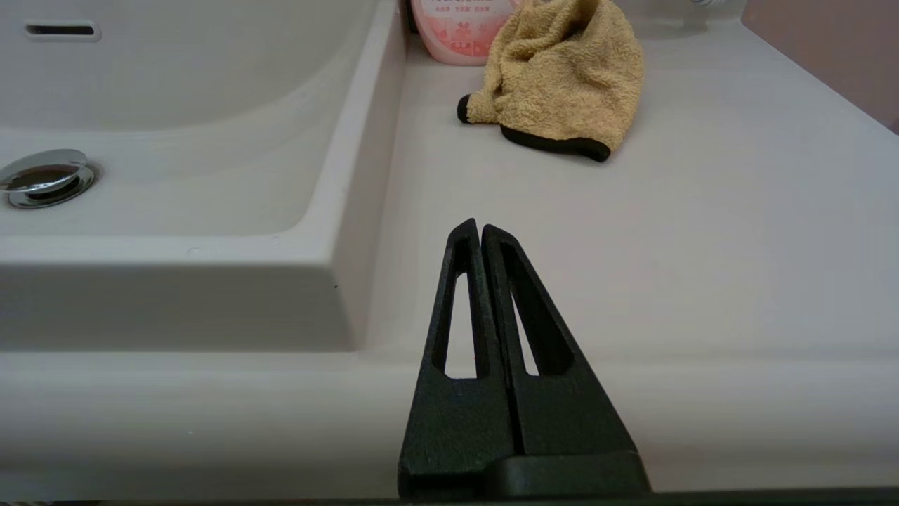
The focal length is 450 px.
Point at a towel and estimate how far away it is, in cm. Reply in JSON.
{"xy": [563, 72], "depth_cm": 32.6}
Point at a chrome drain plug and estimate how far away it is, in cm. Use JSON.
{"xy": [48, 176], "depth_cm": 37.9}
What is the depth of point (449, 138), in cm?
32.6
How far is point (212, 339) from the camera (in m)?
0.195
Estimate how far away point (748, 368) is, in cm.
19.2
